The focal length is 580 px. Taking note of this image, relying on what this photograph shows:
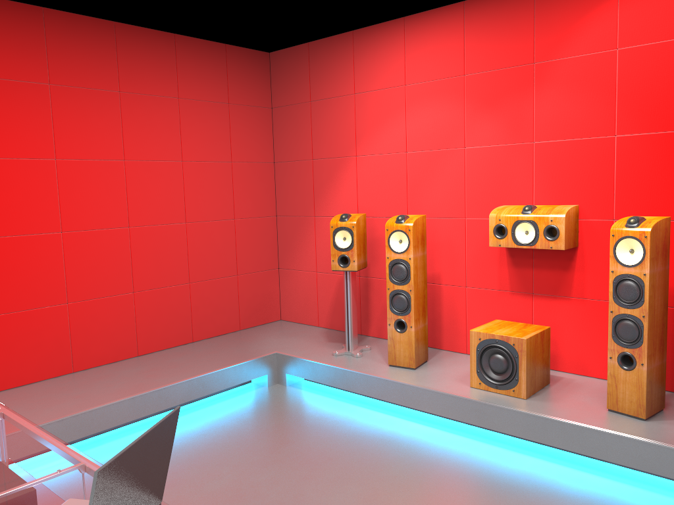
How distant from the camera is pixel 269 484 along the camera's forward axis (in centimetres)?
297

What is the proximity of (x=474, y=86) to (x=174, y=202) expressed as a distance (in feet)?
8.09

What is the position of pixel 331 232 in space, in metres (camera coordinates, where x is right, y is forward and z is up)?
(-0.04, 4.27, 0.15)

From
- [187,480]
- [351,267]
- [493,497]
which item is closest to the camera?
[493,497]

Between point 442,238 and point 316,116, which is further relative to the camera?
point 316,116

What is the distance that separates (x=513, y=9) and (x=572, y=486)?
2882 mm

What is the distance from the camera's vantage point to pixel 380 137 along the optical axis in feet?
15.1

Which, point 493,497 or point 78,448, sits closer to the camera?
point 493,497

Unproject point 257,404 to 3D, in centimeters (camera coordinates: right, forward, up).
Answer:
(-56, 410, -107)

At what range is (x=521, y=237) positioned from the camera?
3.68 metres

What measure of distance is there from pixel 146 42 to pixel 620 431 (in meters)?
4.08

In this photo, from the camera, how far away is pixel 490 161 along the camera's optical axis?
13.1ft

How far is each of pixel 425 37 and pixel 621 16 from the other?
4.40ft

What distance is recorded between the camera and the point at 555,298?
3.80 meters

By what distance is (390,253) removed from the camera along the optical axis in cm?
396

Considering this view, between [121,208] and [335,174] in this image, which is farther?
[335,174]

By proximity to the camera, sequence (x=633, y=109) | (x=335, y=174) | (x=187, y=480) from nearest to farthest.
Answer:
1. (x=187, y=480)
2. (x=633, y=109)
3. (x=335, y=174)

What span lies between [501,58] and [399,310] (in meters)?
1.81

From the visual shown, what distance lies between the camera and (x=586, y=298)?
3.67 meters

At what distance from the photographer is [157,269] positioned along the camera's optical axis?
4.60 meters

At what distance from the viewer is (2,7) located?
3687 millimetres

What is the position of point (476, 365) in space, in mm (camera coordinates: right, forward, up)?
(849, 3543, -685)

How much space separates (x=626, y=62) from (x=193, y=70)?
10.4 feet
